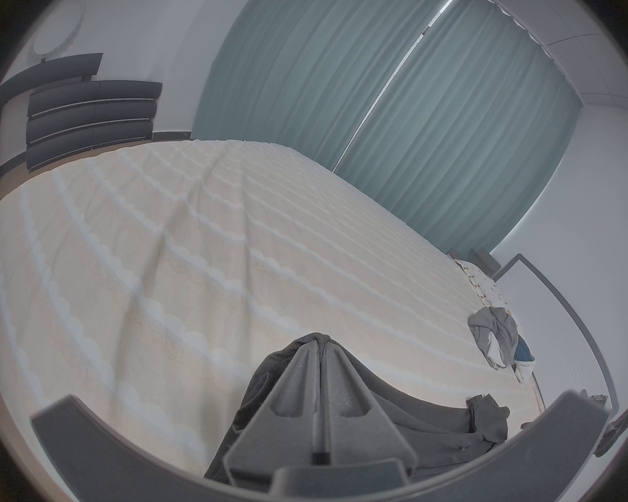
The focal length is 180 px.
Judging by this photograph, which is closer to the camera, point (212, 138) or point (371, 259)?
point (371, 259)

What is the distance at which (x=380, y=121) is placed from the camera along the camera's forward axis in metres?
1.140

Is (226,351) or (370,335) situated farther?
(370,335)

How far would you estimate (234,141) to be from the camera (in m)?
0.643

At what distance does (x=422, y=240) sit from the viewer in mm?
1050

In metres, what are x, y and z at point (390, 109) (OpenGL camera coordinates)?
(0.563, 1.066, -1.077)

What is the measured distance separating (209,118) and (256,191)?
6.057ft

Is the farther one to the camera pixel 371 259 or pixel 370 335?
pixel 371 259

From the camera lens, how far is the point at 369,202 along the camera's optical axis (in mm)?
1005

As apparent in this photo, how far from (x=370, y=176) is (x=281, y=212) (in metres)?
1.219

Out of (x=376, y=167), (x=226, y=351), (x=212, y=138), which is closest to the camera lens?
(x=226, y=351)

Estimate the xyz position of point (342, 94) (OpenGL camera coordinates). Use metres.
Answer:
(0.213, 1.203, -1.108)

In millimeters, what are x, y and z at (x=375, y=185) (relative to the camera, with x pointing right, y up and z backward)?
(497, 541, -1379)

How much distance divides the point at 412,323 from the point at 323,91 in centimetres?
161.8

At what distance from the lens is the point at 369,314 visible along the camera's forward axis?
0.935ft

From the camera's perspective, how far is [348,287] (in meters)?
0.310

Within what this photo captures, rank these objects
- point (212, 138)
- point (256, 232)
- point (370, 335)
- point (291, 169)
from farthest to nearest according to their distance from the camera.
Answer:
point (212, 138) → point (291, 169) → point (256, 232) → point (370, 335)

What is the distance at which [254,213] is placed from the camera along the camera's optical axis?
33.5cm

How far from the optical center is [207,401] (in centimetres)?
10.7

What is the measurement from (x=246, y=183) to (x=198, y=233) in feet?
0.755

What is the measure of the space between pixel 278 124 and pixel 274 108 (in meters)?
0.146

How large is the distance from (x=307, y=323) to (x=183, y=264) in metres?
0.166

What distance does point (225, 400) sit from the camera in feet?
0.374
